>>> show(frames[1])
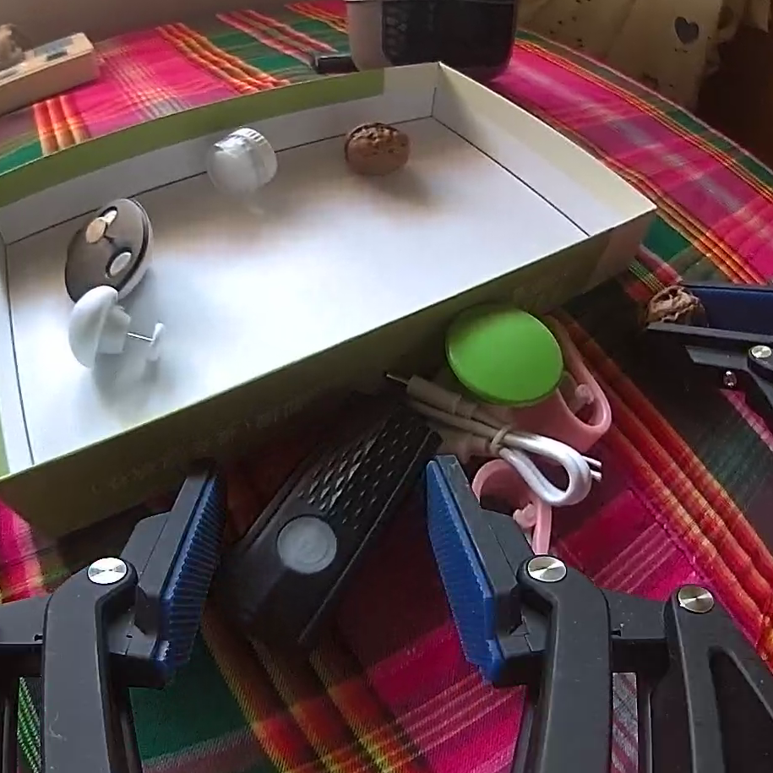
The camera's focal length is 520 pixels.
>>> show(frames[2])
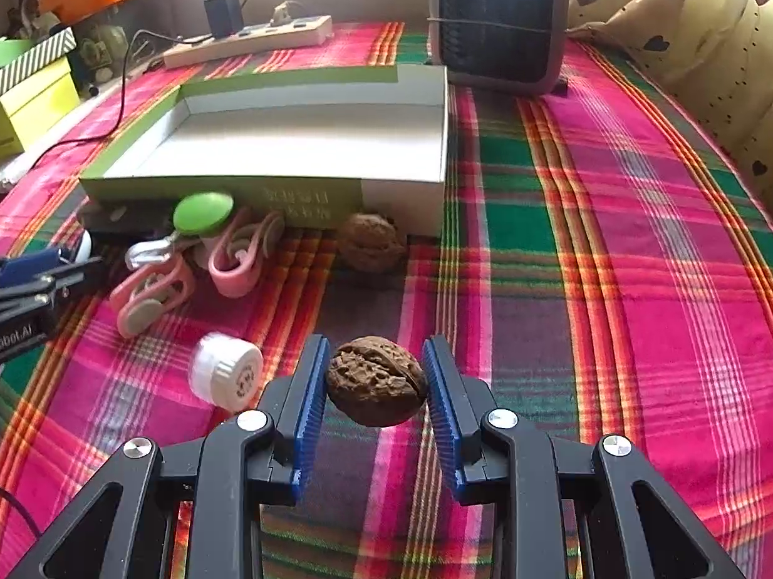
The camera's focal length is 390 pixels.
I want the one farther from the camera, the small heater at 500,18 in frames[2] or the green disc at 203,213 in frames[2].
The small heater.
